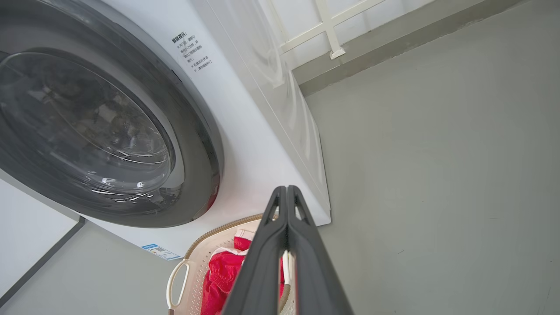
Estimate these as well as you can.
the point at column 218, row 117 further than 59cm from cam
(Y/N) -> N
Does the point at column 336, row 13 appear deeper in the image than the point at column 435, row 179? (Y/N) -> Y
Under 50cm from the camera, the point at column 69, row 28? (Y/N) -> Y
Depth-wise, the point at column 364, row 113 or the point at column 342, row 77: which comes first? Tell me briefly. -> Should be the point at column 364, row 113.
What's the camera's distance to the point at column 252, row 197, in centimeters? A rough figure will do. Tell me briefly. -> About 48cm from the camera.
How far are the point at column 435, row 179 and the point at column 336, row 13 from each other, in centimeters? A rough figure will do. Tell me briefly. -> It comes to 93cm.
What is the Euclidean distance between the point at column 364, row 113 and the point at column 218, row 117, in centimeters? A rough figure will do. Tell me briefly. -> About 62cm, straight-line.
